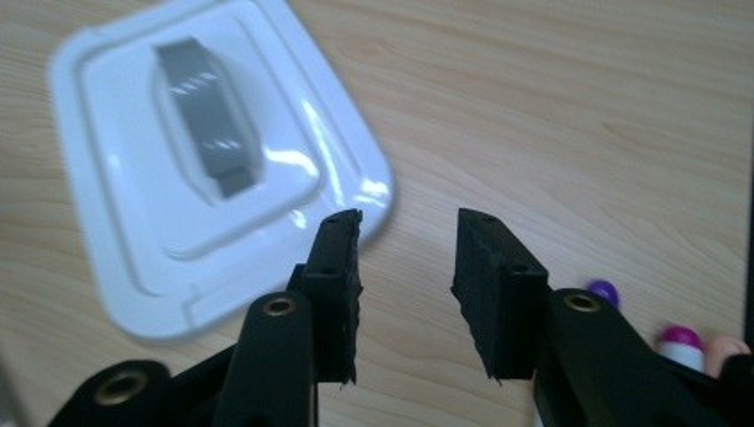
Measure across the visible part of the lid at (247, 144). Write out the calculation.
Real span ≈ 17.2 cm
Opposite edges: (74, 202), (356, 108)
Apparent span = √((356 − 74)² + (202 − 108)²) = 297 px
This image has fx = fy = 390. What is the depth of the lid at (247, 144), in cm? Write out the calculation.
Distance from the camera = focal length × real span ÷ apparent span = 390 × 17.2 ÷ 297 = 22.6 cm
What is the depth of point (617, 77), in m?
0.247
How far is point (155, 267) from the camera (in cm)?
20.6
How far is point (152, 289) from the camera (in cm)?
20.2
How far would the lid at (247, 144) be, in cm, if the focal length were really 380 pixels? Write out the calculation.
Distance from the camera = focal length × real span ÷ apparent span = 380 × 17.2 ÷ 297 = 22.0 cm
